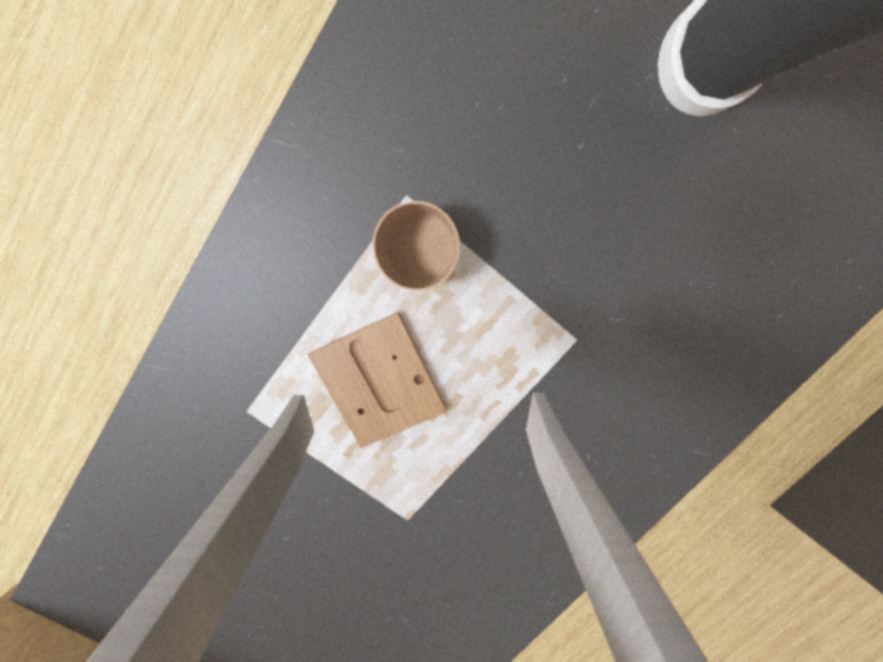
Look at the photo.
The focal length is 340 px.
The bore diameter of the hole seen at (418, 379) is 0.012 m.
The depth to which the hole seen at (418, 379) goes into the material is 0.008 m.
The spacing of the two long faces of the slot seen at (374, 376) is 0.021 m.
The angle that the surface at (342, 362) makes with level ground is 0 degrees.
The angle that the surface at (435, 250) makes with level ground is 0 degrees.
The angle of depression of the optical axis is 77 degrees.
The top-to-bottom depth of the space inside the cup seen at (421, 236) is 0.050 m.
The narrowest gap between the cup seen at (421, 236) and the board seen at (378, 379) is 0.033 m.
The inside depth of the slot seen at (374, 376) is 0.006 m.
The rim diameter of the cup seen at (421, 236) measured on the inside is 0.070 m.
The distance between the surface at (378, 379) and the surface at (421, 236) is 0.156 m.
